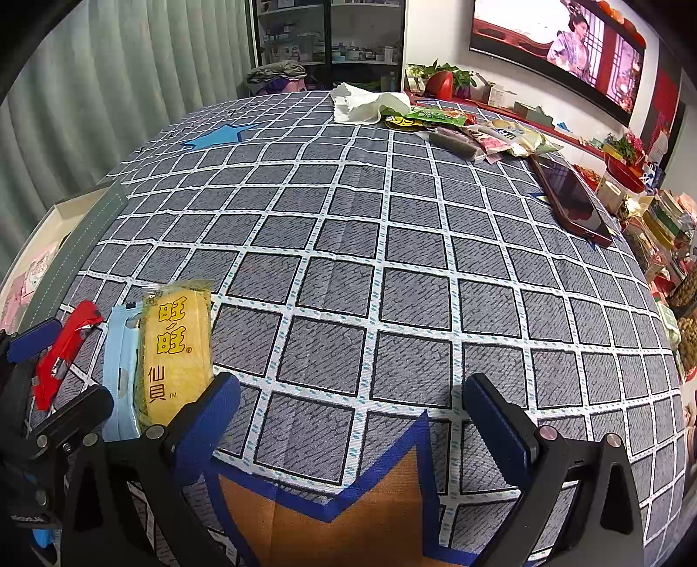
| depth of the surface at [368, 129] (millimetres) | 281 |
| camera range to the surface at [519, 247] (millimetres) | 163 |
| deeper object, the surface at [312, 356] vs the surface at [320, 106] | surface at [320, 106] |
| depth of the surface at [284, 478] (millimetres) | 86 |
| the surface at [310, 380] depth from viewpoint (millimetres) | 112 |
| straight-line distance the surface at [312, 356] to the surface at [368, 129] (millimetres) | 285 |
| the surface at [366, 329] distance from viewpoint (millimetres) | 126 |
| the surface at [519, 247] to the surface at [310, 380] straight line (millimetres) | 163 |
